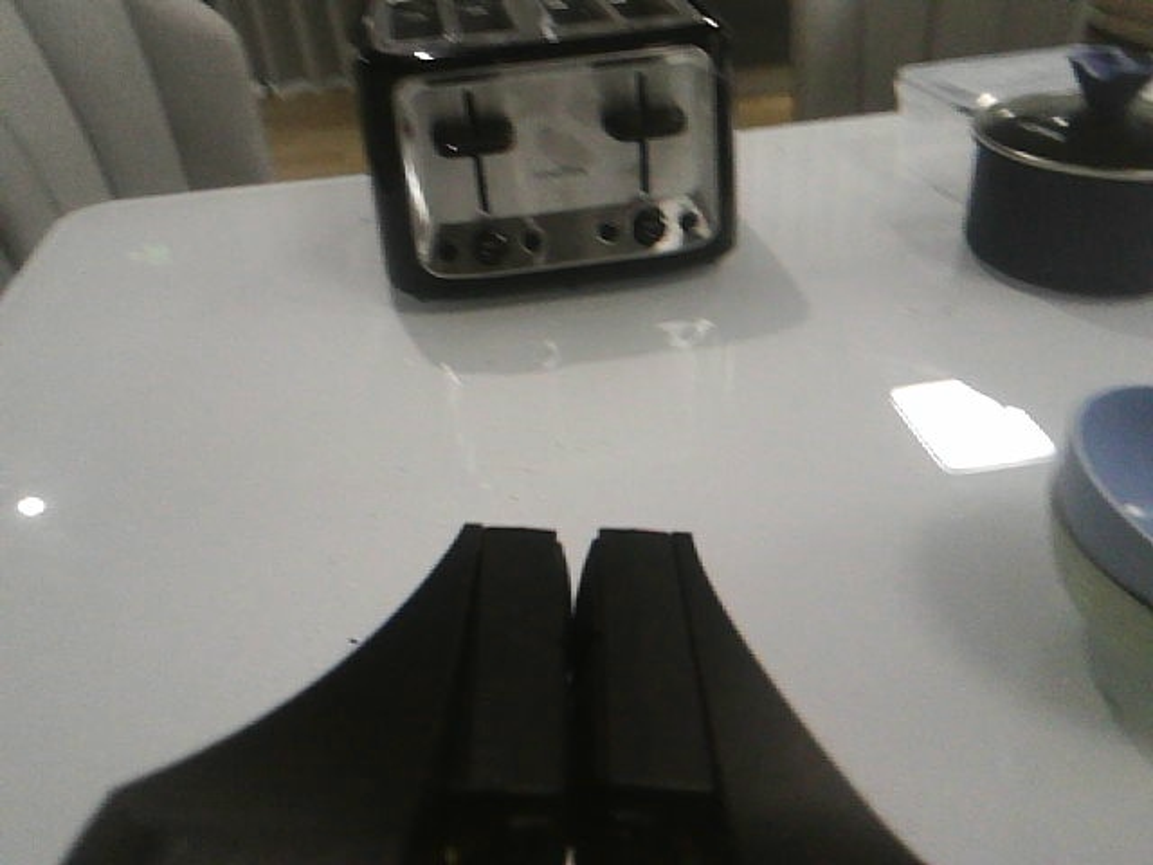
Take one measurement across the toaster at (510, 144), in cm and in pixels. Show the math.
Physical size ≈ 24.9 cm
Edge pixels: (366, 150), (729, 136)
Apparent size = sqrt((729 - 366)^2 + (150 - 136)^2) = 363 px
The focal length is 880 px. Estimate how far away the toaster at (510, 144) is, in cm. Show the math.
Distance = focal length * physical size / apparent size = 880 * 24.9 / 363 = 60.4 cm
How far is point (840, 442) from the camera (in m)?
0.496
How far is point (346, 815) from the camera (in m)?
0.061
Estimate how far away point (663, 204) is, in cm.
63.7
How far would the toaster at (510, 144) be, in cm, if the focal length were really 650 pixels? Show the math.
Distance = focal length * physical size / apparent size = 650 * 24.9 / 363 = 44.6 cm
